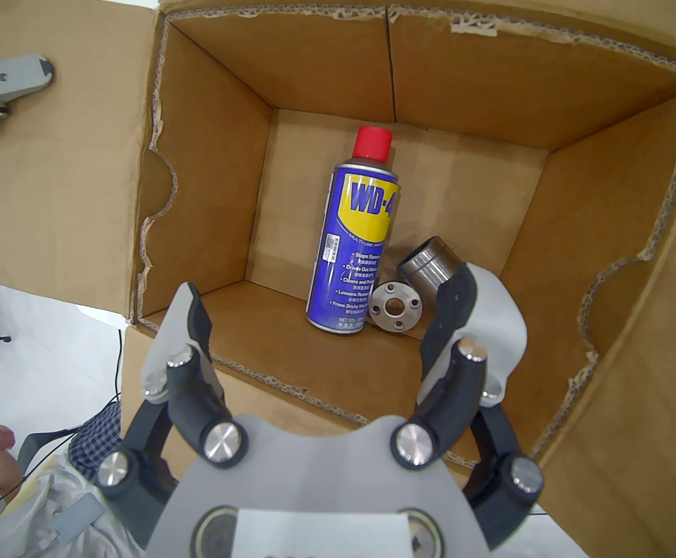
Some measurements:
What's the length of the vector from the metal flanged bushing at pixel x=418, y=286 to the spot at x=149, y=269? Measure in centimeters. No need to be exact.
24 centimeters.
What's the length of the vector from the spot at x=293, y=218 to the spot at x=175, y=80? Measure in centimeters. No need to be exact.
17 centimeters.
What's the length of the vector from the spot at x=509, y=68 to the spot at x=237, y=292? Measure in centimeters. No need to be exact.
32 centimeters.
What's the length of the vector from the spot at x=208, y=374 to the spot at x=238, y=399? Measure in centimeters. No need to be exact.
11 centimeters.
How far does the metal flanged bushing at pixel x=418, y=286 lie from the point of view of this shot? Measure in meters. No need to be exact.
0.24 meters.
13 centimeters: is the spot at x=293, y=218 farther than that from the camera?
Yes.
